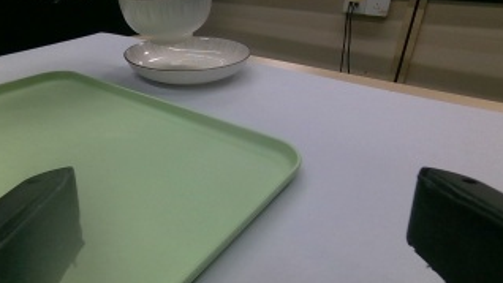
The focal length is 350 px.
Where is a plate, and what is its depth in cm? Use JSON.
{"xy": [198, 60], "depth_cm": 53.5}
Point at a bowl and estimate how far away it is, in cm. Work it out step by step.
Location: (165, 18)
Endpoints: (124, 15), (209, 7)
Size in the image = √((209 - 124)² + (15 - 7)²) = 85 px
Actual size ≈ 10.1 cm
Distance from the camera = focal length · actual size / size in the image = 350 · 10.1 / 85 = 41.6 cm
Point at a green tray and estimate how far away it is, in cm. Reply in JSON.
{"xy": [182, 174], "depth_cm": 27.7}
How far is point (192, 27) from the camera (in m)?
0.414
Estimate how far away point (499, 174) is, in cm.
28.0
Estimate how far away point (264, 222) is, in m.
0.236
